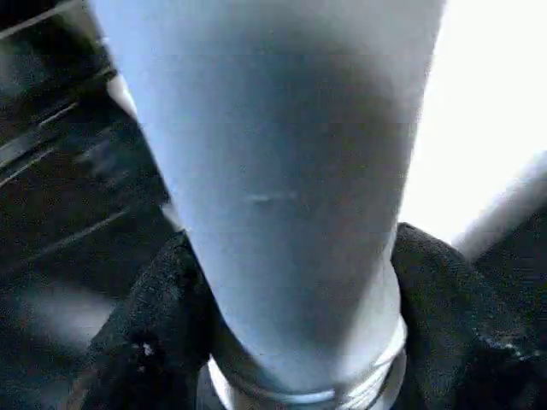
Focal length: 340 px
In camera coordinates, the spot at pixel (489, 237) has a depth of 17.2 centimetres.
